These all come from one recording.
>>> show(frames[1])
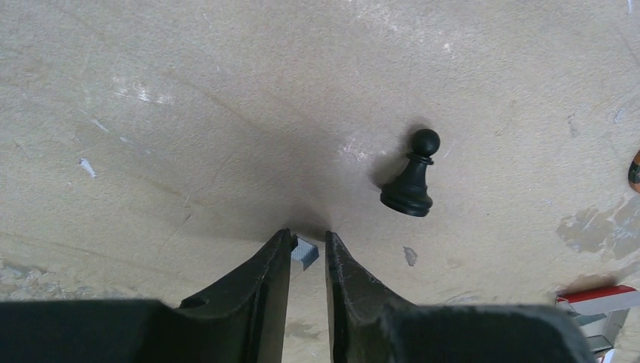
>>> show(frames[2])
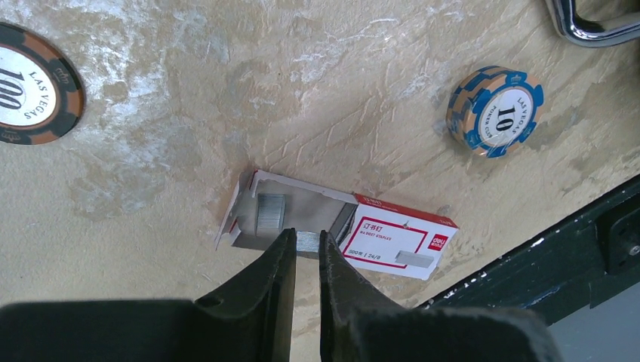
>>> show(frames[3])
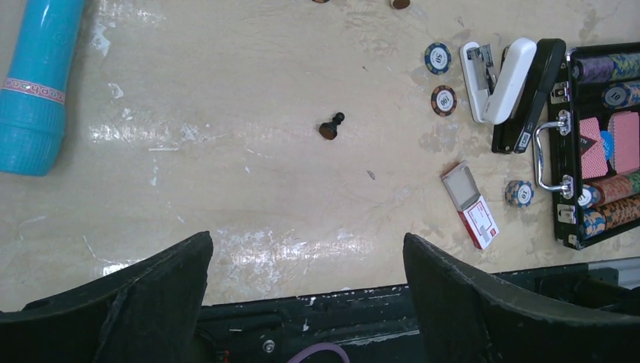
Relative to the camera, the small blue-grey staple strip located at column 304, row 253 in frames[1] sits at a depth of 15.6 centimetres.
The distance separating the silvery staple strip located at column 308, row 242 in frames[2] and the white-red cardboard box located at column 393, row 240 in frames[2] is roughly 4.5 centimetres.
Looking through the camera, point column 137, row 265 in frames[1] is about 15.0 centimetres away.
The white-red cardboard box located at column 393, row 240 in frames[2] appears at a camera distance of 17.3 centimetres.
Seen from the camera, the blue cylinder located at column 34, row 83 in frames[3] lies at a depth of 24.3 centimetres.
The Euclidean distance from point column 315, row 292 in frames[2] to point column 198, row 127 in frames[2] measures 11.9 centimetres.
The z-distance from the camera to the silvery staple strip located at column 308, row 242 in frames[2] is 17.1 centimetres.
